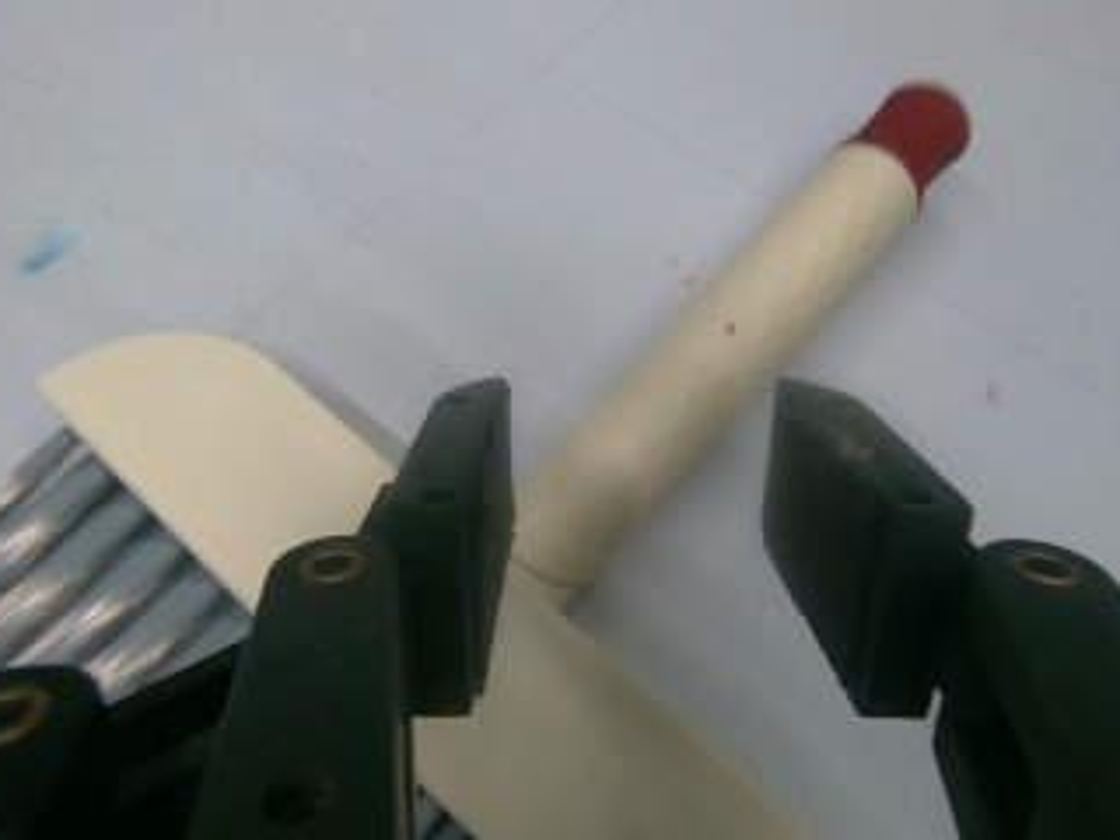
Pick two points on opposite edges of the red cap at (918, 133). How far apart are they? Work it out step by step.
Actual span ≈ 2.2 cm
Opposite edges: (884, 101), (951, 164)
Span in the image = sqrt((951 - 884)^2 + (164 - 101)^2) = 92 px
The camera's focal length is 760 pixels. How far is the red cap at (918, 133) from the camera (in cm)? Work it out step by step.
Depth = focal length * actual span / span in the image = 760 * 2.2 / 92 = 18.2 cm
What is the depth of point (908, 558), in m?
0.074
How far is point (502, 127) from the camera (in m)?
0.192
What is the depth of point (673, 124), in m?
0.197
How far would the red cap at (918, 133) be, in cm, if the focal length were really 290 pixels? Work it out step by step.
Depth = focal length * actual span / span in the image = 290 * 2.2 / 92 = 6.9 cm
